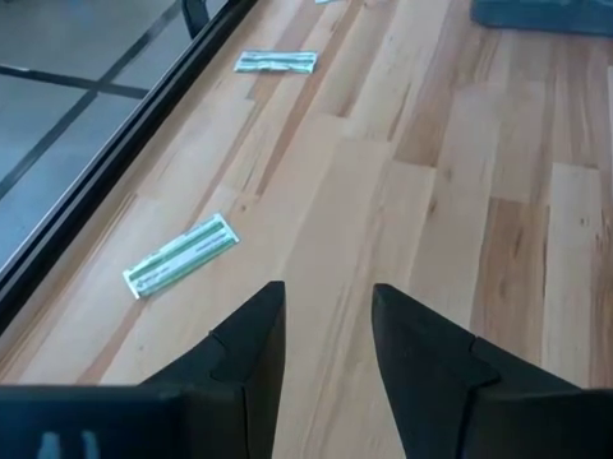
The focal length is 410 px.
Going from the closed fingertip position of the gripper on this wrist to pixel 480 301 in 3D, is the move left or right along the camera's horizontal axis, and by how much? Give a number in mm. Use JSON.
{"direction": "right", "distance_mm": 112}

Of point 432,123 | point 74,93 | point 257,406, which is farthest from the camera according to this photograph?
point 74,93

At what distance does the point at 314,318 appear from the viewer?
0.948 ft

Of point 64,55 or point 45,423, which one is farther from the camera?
point 64,55

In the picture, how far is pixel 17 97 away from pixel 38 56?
377 millimetres

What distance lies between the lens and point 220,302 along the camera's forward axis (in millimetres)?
303

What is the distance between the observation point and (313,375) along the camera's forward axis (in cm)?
26.6

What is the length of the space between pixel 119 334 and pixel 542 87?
1.438ft

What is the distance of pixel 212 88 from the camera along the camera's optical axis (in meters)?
0.46

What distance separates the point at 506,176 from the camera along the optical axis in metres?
0.35

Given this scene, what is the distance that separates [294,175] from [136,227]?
145 mm

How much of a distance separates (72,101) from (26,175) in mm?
502

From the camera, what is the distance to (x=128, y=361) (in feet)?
0.93

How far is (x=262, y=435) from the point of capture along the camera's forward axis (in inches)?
2.82

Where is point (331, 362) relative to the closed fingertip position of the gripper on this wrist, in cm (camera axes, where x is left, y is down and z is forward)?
(-0.8, 6.7, 16.0)

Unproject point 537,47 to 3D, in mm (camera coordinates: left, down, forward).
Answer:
(-245, -193, 443)

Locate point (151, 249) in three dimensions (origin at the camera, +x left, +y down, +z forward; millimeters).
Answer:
(128, 16, 337)

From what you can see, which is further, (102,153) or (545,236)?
(102,153)

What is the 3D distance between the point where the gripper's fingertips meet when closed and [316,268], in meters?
0.20

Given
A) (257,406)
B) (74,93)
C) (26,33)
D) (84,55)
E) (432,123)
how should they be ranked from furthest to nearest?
(26,33)
(84,55)
(74,93)
(432,123)
(257,406)

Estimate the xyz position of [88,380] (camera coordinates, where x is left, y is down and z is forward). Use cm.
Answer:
(15.0, 10.4, 27.8)

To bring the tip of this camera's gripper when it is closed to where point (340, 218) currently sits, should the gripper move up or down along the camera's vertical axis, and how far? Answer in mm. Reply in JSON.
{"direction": "up", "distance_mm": 29}

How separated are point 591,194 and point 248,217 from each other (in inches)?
10.82

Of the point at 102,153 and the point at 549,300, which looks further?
the point at 102,153

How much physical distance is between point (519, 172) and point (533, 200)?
0.03 meters

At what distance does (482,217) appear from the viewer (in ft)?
1.07

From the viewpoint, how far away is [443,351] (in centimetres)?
7.0
